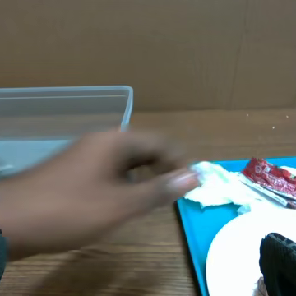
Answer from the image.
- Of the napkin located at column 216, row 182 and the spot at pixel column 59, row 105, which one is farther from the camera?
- The spot at pixel column 59, row 105.
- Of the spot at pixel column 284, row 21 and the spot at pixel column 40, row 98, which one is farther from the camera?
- The spot at pixel column 284, row 21.
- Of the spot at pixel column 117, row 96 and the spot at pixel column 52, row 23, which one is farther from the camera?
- The spot at pixel column 52, row 23.
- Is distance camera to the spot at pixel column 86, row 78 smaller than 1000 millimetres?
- Yes.
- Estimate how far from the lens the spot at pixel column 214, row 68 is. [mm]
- About 577 millimetres.
